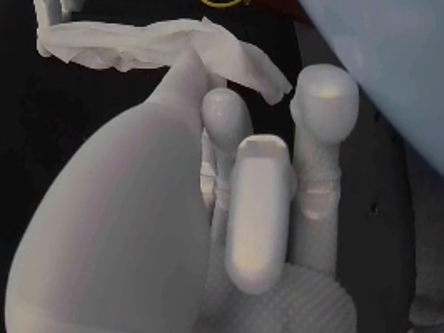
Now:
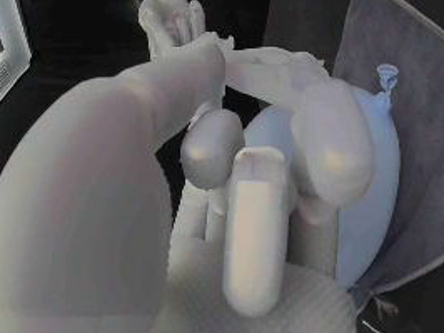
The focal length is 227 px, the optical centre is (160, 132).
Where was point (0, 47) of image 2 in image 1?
out of view
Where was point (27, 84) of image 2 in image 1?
out of view
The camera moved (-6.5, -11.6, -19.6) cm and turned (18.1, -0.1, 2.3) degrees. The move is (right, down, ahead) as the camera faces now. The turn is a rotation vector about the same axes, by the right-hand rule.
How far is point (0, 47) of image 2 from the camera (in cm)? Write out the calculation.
Match in image 1: out of view, so can't triangulate
Depth ≈ 113.8 cm
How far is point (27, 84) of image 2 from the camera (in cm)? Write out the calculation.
Match in image 1: out of view, so can't triangulate
Depth ≈ 123.8 cm
